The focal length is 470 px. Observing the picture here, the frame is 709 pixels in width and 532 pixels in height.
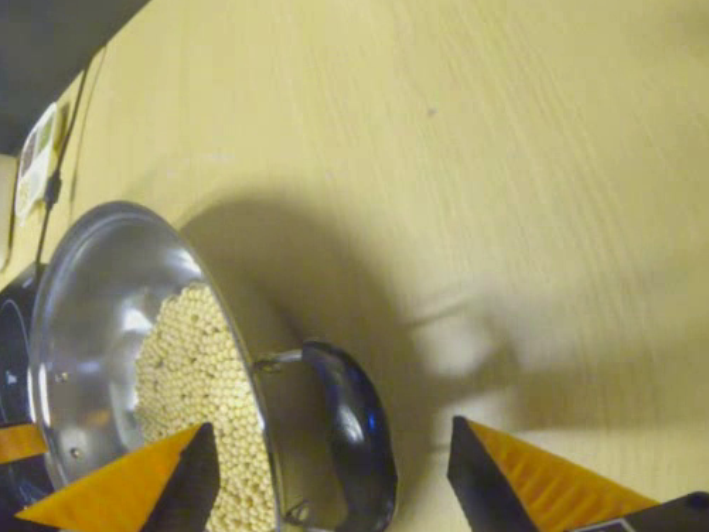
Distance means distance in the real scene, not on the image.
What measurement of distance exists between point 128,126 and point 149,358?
255mm

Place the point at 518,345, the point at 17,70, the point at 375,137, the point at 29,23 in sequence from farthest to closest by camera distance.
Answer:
the point at 17,70 → the point at 29,23 → the point at 375,137 → the point at 518,345

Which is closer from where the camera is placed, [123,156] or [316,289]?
[316,289]

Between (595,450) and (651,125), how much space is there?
0.478 feet

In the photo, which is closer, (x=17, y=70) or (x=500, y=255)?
(x=500, y=255)

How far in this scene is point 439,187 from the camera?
19.7 cm

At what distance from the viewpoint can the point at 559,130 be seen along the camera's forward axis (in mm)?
167

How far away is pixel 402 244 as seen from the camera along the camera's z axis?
0.674 ft

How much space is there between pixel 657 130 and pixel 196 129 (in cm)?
29.9

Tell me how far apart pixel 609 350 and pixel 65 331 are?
1.132 feet

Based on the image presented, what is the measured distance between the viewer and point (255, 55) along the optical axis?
28.3 cm

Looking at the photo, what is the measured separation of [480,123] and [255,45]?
7.57 inches

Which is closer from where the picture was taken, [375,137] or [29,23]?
[375,137]

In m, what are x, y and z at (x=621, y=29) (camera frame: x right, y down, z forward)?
(0.121, -0.116, 0.149)

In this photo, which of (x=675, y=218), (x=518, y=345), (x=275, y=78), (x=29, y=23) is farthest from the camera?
(x=29, y=23)

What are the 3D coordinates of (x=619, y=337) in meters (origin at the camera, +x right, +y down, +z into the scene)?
(0.100, 0.031, 0.148)

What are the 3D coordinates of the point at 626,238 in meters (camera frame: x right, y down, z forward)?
(0.103, -0.011, 0.150)

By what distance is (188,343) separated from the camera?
0.940ft

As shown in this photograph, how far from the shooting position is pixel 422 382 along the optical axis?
192 millimetres

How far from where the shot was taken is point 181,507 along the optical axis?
0.10m

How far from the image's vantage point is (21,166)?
0.57 m

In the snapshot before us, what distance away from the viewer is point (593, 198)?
0.16m

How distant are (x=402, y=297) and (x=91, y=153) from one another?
424 mm
